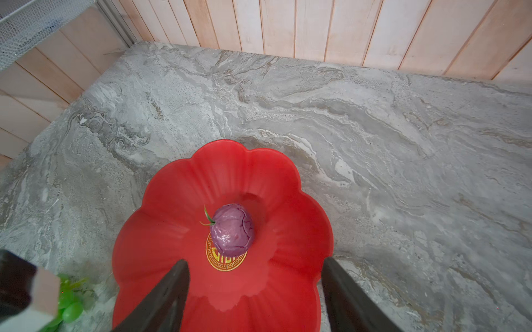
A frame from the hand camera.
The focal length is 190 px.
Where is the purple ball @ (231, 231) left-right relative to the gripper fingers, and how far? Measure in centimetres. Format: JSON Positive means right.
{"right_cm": -2.2}

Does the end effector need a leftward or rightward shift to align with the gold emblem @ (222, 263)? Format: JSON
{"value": "left"}

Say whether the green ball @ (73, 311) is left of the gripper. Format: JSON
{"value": true}

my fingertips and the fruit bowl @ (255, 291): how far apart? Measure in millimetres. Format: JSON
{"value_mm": 157}

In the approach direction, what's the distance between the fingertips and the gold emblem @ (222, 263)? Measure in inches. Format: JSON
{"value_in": 3.9}

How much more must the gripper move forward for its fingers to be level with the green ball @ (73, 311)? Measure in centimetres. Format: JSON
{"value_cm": 7.0}

